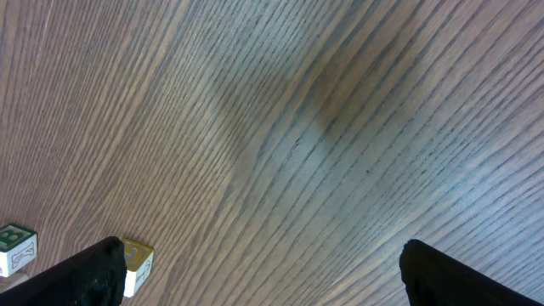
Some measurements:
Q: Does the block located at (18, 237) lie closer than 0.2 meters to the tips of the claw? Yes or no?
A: no
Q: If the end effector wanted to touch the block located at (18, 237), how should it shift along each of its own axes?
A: left 0.239 meters, down 0.110 meters, forward 0.128 meters
